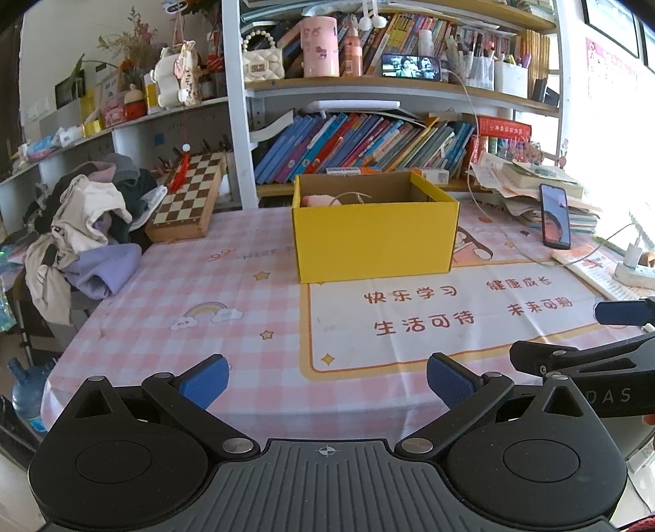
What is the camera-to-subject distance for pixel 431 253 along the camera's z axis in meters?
0.44

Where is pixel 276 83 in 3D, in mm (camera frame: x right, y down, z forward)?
(-126, -474, 613)

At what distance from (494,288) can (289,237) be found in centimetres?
38.7

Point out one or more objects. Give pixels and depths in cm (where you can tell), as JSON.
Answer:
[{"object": "thin cord", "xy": [356, 194]}, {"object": "pink checked tablecloth", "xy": [184, 286], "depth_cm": 46.1}, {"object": "yellow cardboard box", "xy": [375, 237], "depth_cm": 41.8}, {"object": "chessboard box", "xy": [188, 201], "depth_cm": 62.9}]

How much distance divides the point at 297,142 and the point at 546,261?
668mm

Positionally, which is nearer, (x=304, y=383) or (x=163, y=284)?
(x=304, y=383)

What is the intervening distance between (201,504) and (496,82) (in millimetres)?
932

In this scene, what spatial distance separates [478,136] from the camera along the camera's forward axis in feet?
2.55

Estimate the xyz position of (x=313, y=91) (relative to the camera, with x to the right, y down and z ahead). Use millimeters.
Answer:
(-41, -510, 705)

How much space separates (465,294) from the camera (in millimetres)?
411

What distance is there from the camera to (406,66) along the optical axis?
60.9 cm

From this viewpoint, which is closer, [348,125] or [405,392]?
[405,392]

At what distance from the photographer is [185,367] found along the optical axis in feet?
1.03

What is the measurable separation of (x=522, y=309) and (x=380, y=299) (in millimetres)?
208

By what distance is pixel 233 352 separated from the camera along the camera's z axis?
1.104 feet

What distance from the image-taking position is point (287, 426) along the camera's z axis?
0.892 ft

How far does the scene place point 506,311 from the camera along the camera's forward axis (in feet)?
1.22
